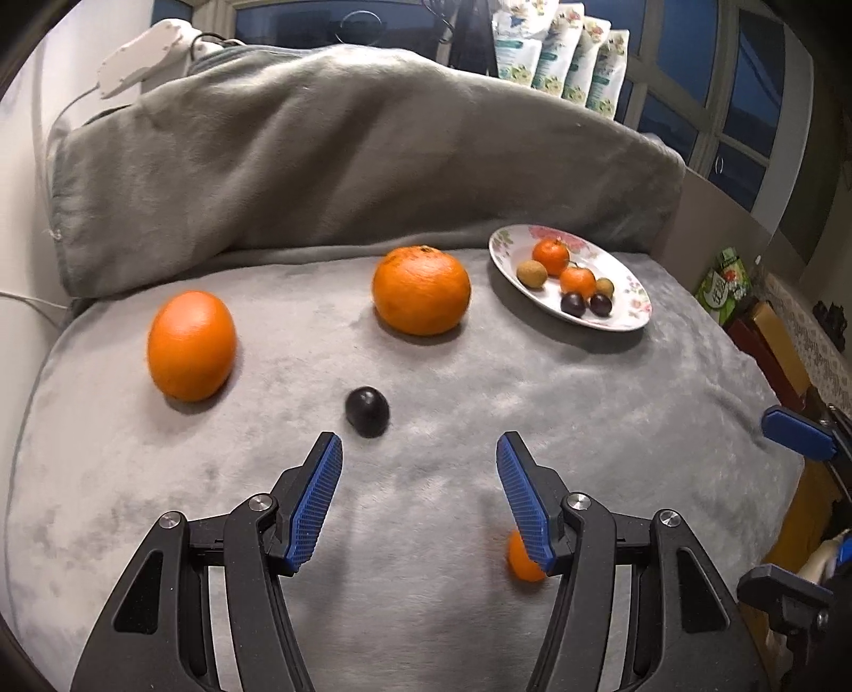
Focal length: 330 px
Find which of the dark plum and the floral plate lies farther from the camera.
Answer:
The floral plate
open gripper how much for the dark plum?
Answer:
0.025 metres
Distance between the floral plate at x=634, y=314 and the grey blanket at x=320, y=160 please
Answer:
0.320 metres
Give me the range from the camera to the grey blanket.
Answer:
0.240 metres
